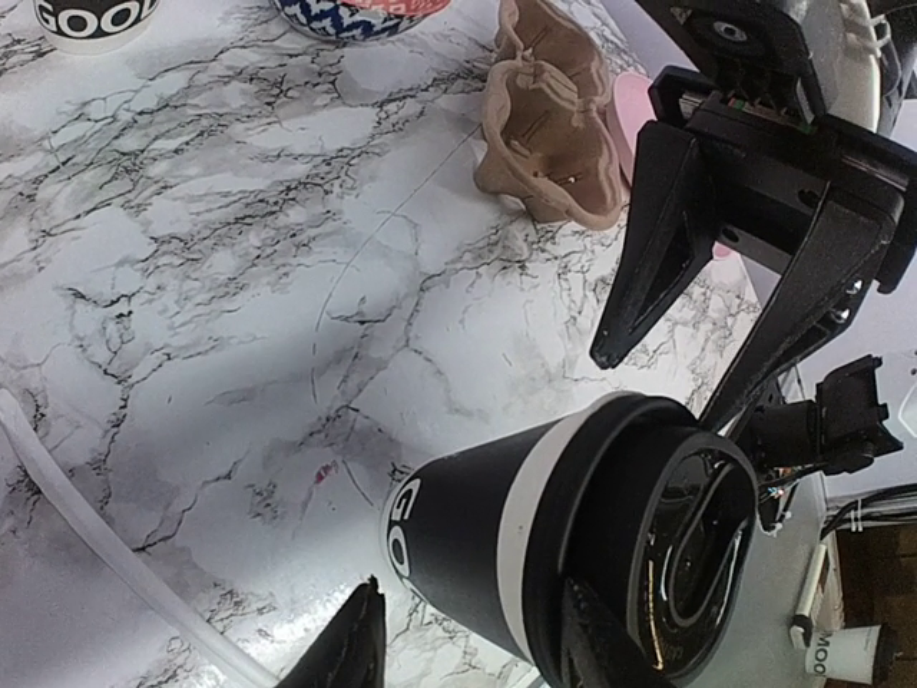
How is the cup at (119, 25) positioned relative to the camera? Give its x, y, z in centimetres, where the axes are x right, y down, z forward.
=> (-15.8, -14.9, 14.5)
